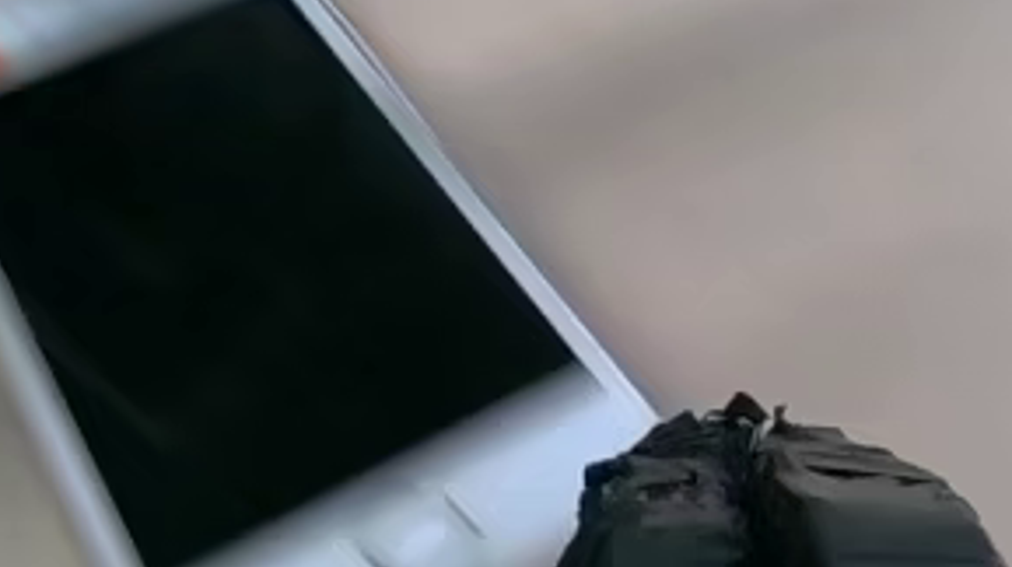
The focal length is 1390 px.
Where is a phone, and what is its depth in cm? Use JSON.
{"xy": [246, 320], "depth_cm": 16.5}
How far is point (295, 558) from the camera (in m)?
0.149
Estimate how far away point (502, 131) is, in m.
0.184
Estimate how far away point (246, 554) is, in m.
0.149
